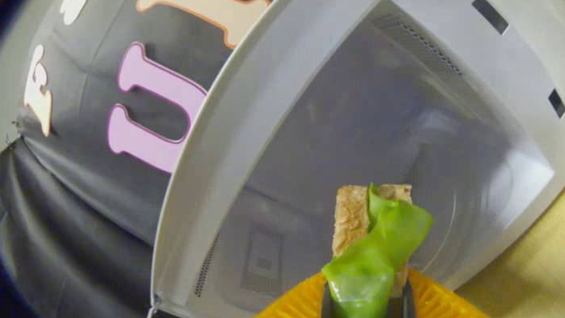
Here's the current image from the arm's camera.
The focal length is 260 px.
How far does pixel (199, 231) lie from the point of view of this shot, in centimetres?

Pixel (199, 231) sits about 13.0 centimetres away.

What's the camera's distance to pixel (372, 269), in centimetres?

I'd estimate 9.6 centimetres.

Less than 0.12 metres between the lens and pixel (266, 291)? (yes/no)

no

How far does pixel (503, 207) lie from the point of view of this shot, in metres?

Somewhere near 0.142 metres.

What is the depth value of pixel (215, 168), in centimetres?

About 11.1 centimetres from the camera.

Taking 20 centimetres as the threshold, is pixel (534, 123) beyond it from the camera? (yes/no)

no

